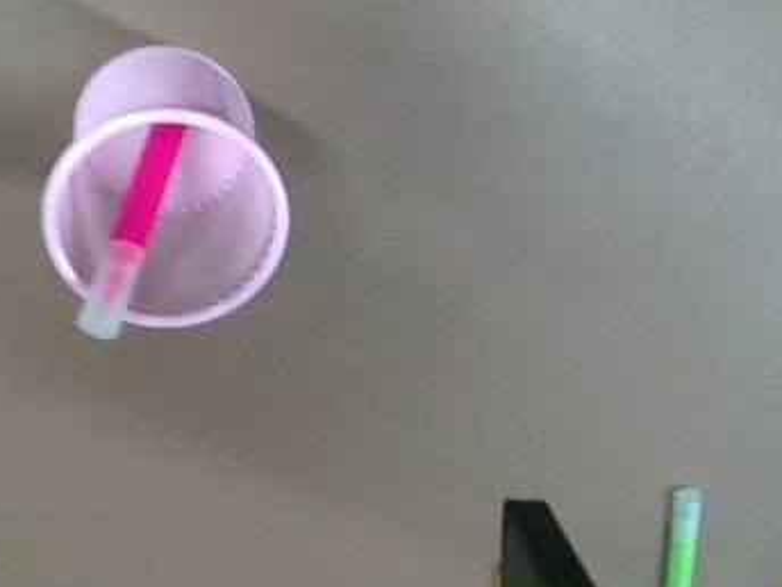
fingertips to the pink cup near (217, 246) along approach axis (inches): 9
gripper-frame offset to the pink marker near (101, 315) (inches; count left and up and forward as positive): 2, 0, 7
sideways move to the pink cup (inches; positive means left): 1
